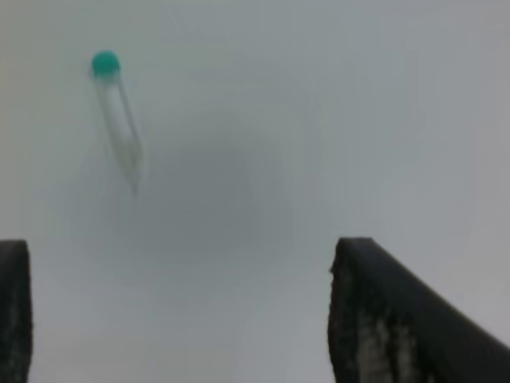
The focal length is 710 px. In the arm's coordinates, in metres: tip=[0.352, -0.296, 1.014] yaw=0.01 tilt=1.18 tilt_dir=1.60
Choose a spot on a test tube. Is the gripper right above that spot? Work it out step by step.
Test tube: pixel (118, 117)
Spot straight below the gripper: below the picture
Error right in the picture ~ -0.034 m
Error up in the picture ~ 0.301 m
Picture right, in the arm's axes = (cos(yaw), sin(yaw)) = (cos(0.01), sin(0.01)) = (1.000, 0.010)
Picture up, in the arm's axes = (-sin(yaw), cos(yaw)) = (-0.010, 1.000)
Move = error right * picture right + error up * picture up = -0.034 * (1.000, 0.010) + 0.301 * (-0.010, 1.000) = (-0.037, 0.301) m
New position = tip + move = (0.352, -0.296) + (-0.037, 0.301) = (0.315, 0.005) m
Distance to move = sqrt((-0.037)**2 + 0.301**2) = 0.303 m
Lined up (within 0.02 m)? 0.303 >= 0.02, so no
